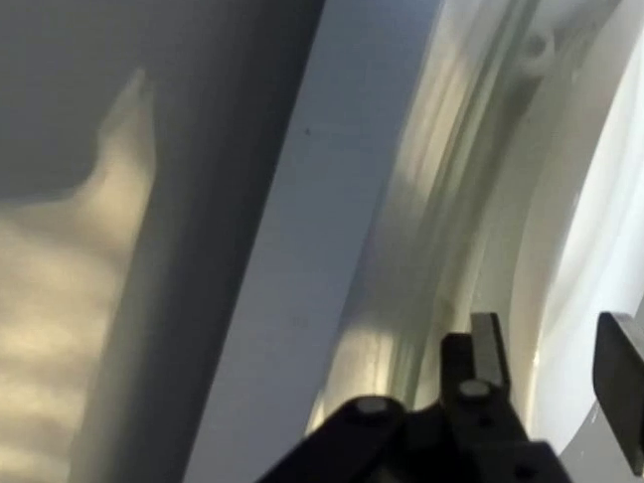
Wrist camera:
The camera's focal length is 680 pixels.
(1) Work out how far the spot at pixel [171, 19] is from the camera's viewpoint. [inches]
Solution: Depth: 5.3 inches.
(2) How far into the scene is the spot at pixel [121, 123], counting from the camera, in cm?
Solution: Depth: 13.3 centimeters.
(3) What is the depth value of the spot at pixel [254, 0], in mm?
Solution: I'd say 151 millimeters.
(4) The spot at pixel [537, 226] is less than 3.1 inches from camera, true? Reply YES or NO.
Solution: NO.
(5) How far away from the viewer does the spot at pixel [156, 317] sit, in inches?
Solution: 6.1 inches, roughly.
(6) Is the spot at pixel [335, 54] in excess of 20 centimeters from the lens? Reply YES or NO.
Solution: NO.
